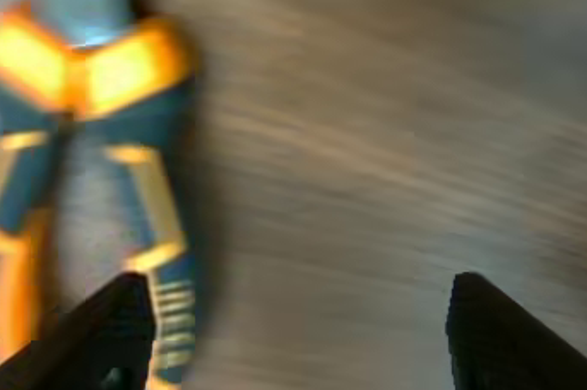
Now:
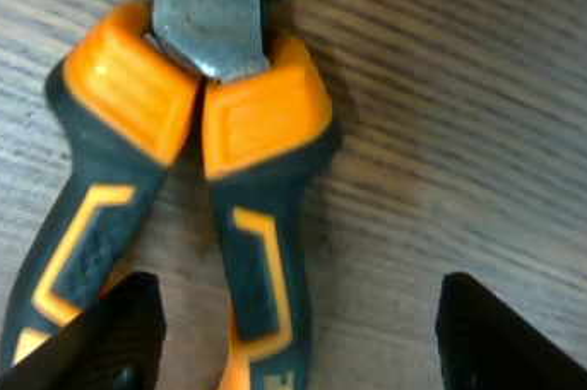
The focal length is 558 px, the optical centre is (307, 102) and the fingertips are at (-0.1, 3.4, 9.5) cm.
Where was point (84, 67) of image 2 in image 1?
out of view
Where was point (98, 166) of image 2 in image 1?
[9, 119]
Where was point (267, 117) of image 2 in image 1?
[136, 68]
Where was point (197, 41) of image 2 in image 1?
[73, 18]
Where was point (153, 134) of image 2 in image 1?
[48, 90]
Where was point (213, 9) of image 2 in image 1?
out of view
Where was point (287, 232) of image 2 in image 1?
[170, 160]
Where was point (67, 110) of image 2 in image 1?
out of view
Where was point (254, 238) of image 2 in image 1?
[139, 165]
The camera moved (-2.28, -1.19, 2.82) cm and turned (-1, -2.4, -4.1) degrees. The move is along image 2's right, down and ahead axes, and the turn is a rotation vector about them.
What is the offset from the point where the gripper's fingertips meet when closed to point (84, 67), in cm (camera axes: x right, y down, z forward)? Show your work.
In image 1: out of view, so can't triangulate
Estimated depth ≈ 7.6 cm
Right of the camera = (x - centre x) × depth / focal length = (84 - 307) × 7.6 / 558 = -3.0 cm
Down from the camera = (y - centre y) × depth / focal length = (67 - 102) × 7.6 / 558 = -0.5 cm
Offset = (right, down, depth) - fingertips = (-3.0, -0.5, 7.6) - (-0.1, 3.4, 9.5) = (-2.9, -3.9, -1.9) cm
Would the fingertips close on that exact spot? no
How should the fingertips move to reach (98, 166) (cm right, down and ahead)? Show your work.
In image 1: (9, 119)
Lens distortion: small
Without the rotation = (9, 119) rotated by (1, 2.4, 4.1) degrees = (38, 89)
Parallax in y = 89 - 166 = -77 px
Pixels from centre = 89 - 102 = -13 px
Depth = (focal length × move down - pixels from centre × move ahead) / parallax = (558 × (-1.19) - (-13) × 2.82) / (-77) = (-664.02 - (-36.66)) / (-77) = -627.36 / (-77) = 8.1 cm
Right of the camera = (x - centre x) × depth / focal length = (98 - 307) × 8.1 / 558 = -3.0 cm
Down from the camera = (y - centre y) × depth / focal length = (166 - 102) × 8.1 / 558 = 0.9 cm
Offset = (right, down, depth) - fingertips = (-3.0, 0.9, 8.1) - (-0.1, 3.4, 9.5) = (-2.9, -2.5, -1.4) cm
Would the fingertips close on that exact spot? no
